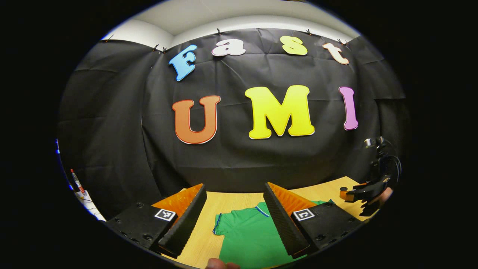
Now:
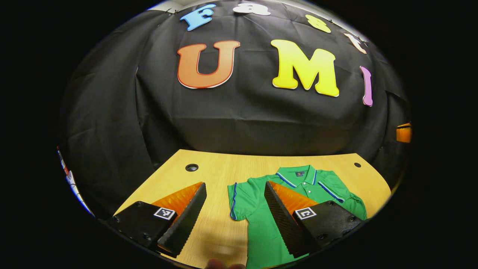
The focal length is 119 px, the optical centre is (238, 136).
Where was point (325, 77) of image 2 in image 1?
[298, 118]
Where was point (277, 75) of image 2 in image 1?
[252, 128]
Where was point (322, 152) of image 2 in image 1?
[304, 185]
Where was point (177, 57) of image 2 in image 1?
[172, 113]
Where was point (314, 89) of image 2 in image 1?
[288, 133]
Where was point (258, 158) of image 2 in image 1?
[244, 195]
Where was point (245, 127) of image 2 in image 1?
[231, 173]
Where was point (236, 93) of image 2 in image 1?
[221, 147]
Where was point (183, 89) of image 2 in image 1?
[181, 143]
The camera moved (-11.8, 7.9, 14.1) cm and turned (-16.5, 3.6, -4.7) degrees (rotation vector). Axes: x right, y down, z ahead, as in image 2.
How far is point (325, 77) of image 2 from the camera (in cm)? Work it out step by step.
In image 1: (298, 118)
Lens distortion: too large to triangulate
Depth by eye ≈ 38.2 cm
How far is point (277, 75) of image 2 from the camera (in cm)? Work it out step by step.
In image 1: (252, 128)
Lens distortion: too large to triangulate
Depth by eye ≈ 42.6 cm
